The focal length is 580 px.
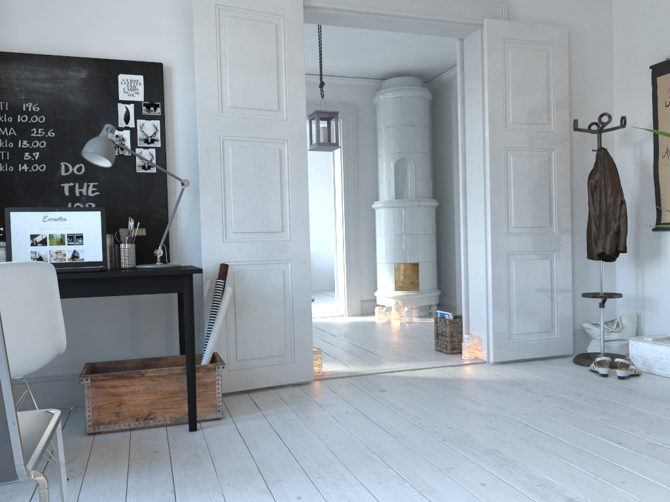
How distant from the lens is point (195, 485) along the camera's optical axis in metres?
2.08

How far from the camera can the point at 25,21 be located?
311 cm

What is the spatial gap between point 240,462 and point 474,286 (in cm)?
241

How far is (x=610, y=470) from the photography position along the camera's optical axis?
2119 millimetres

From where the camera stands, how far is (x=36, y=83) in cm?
308

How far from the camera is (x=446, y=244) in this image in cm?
700

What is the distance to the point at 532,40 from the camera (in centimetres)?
401

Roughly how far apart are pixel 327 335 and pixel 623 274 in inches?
101

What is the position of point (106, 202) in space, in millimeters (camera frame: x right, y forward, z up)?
(-1259, 3195, 323)

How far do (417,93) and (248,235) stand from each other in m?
3.85

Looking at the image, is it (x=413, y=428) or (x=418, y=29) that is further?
(x=418, y=29)

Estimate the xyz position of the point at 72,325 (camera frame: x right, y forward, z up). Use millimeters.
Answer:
(-1452, 3206, -355)

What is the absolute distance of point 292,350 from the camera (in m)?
3.51

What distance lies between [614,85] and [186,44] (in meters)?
3.10

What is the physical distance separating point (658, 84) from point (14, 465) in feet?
14.0

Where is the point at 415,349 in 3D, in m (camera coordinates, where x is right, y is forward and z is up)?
(0.65, 4.63, -0.70)

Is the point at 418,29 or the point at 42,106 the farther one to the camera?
the point at 418,29

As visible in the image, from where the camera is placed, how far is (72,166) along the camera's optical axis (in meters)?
3.14

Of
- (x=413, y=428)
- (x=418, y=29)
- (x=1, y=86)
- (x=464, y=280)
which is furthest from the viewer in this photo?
(x=464, y=280)

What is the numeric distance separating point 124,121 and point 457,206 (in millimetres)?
4252

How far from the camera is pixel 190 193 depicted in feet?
11.1

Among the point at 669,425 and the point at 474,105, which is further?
the point at 474,105

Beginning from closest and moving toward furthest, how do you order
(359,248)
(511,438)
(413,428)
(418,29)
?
(511,438) < (413,428) < (418,29) < (359,248)
